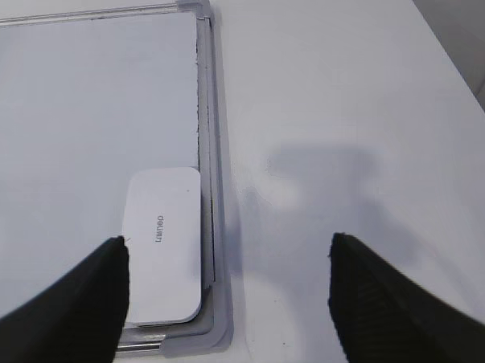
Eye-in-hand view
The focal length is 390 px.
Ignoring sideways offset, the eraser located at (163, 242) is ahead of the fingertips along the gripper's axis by 15.2 centimeters.
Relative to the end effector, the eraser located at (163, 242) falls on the left.
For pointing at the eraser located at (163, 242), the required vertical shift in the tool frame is down.
